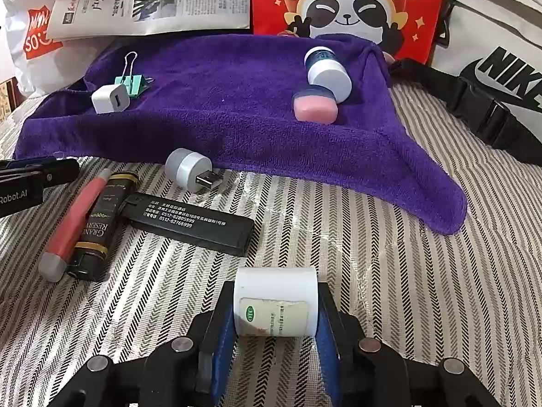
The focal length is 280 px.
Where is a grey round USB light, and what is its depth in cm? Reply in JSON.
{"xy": [191, 170], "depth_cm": 15.4}
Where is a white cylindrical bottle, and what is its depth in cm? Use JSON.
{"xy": [275, 302], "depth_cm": 9.7}
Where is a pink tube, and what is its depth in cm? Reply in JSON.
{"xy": [74, 224], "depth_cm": 14.0}
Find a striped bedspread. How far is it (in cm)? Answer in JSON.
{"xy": [430, 298], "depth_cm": 12.3}
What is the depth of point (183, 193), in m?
0.169
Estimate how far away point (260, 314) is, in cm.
9.8
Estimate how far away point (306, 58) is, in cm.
25.5
